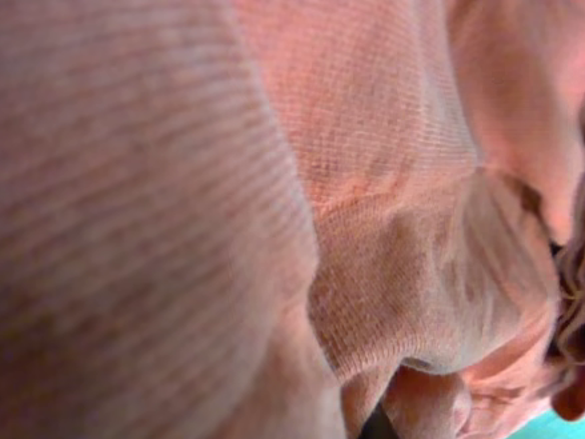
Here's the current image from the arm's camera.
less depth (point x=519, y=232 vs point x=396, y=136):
point x=396, y=136
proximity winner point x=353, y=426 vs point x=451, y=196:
point x=353, y=426
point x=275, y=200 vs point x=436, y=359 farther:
point x=436, y=359
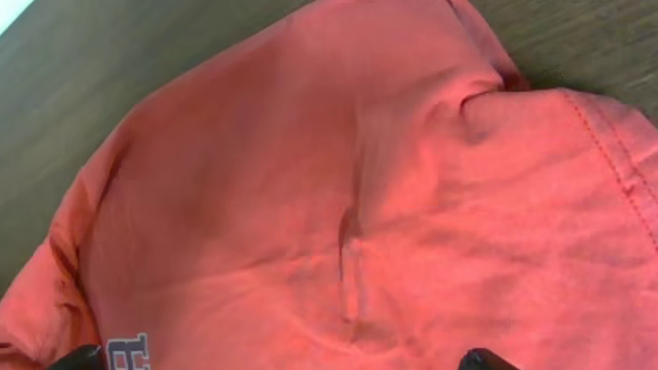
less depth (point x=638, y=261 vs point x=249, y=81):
point x=638, y=261
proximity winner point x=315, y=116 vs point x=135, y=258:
point x=315, y=116
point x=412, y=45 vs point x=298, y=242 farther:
point x=298, y=242
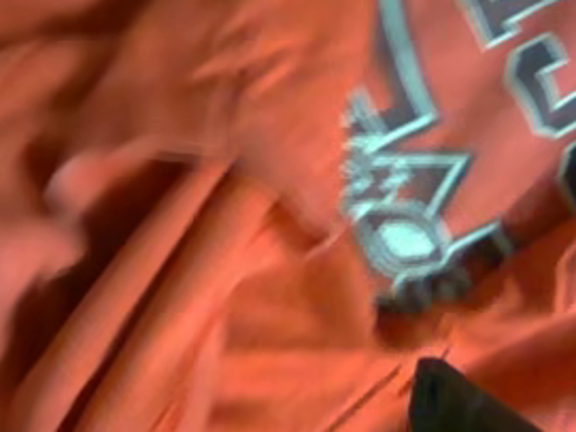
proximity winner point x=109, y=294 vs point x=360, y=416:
point x=109, y=294
